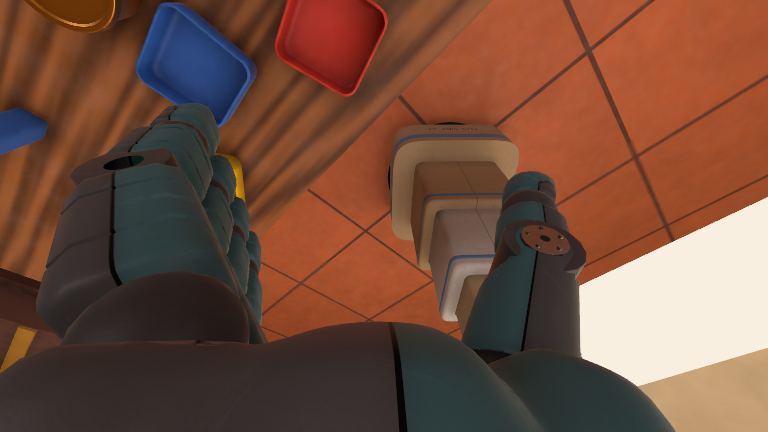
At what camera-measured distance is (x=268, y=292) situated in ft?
6.033

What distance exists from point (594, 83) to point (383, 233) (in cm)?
115.8

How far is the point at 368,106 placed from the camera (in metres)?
0.367

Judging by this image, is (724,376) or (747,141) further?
(724,376)

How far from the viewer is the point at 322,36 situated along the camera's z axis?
315 millimetres

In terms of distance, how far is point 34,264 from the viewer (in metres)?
0.519

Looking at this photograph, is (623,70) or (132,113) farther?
(623,70)

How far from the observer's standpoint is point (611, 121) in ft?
3.973

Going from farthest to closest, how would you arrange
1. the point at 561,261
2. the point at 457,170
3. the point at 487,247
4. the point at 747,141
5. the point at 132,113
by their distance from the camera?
1. the point at 747,141
2. the point at 457,170
3. the point at 487,247
4. the point at 132,113
5. the point at 561,261

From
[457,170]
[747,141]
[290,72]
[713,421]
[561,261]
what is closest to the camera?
[561,261]

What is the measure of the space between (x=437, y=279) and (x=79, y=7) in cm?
86.9

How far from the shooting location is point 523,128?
1216mm

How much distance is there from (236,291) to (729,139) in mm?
2088

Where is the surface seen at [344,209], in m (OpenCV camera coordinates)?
(-0.209, -0.034, 1.448)

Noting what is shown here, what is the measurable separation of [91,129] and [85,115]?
0.063ft

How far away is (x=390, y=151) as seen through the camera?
1.260m

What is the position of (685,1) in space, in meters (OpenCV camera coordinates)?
(1.056, -0.752, 0.960)

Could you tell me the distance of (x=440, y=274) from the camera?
837 millimetres

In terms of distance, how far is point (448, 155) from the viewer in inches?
42.04

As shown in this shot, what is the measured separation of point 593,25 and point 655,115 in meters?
0.540

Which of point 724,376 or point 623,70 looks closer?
point 623,70

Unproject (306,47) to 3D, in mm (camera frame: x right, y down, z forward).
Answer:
(-91, -198, 321)

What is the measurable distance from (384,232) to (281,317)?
1102 millimetres
